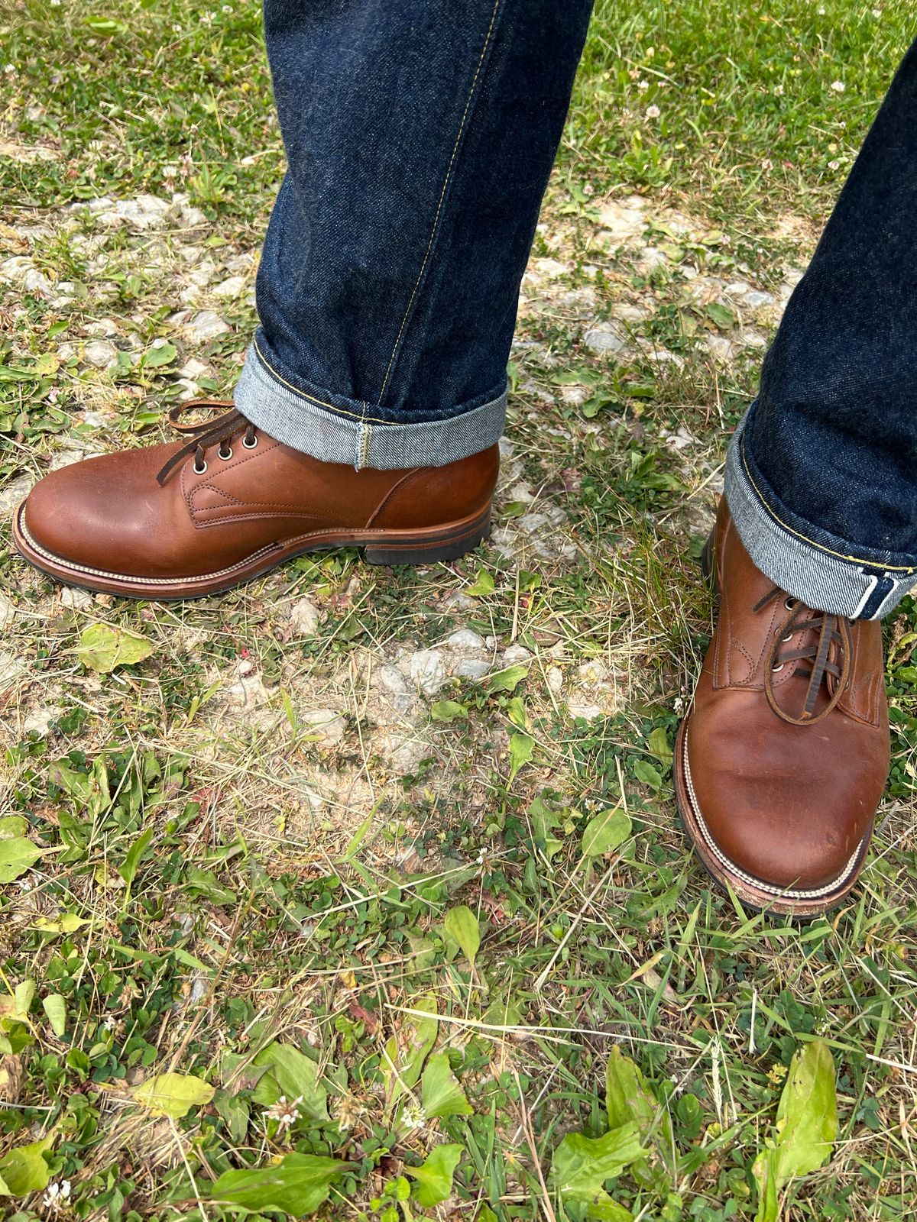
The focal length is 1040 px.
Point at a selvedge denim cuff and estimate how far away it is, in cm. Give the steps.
Location: (361, 423)
Edge pixels: (236, 401), (498, 440)
Span in the image = sqrt((498 - 236)**2 + (440 - 401)**2) = 265 px
Actual span ~ 15.2 cm
Distance = focal length * actual span / span in the image = 1040 * 15.2 / 265 = 59.7 cm
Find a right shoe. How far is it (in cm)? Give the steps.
Location: (240, 512)
Edge pixels: (16, 523), (489, 498)
Span in the image = sqrt((489 - 16)**2 + (523 - 498)**2) = 474 px
Actual span ~ 30.0 cm
Distance = focal length * actual span / span in the image = 1040 * 30.0 / 474 = 65.8 cm
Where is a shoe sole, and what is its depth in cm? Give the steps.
Location: (262, 560)
Edge pixels: (34, 567), (486, 538)
Span in the image = sqrt((486 - 34)**2 + (567 - 538)**2) = 453 px
Actual span ~ 29.7 cm
Distance = focal length * actual span / span in the image = 1040 * 29.7 / 453 = 68.2 cm
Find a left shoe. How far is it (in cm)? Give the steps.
Location: (780, 741)
Edge pixels: (725, 502), (792, 913)
Span in the image = sqrt((792 - 725)**2 + (913 - 502)**2) = 416 px
Actual span ~ 23.5 cm
Distance = focal length * actual span / span in the image = 1040 * 23.5 / 416 = 58.8 cm
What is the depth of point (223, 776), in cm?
60.8
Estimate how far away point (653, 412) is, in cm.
82.9
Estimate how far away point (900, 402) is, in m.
0.52
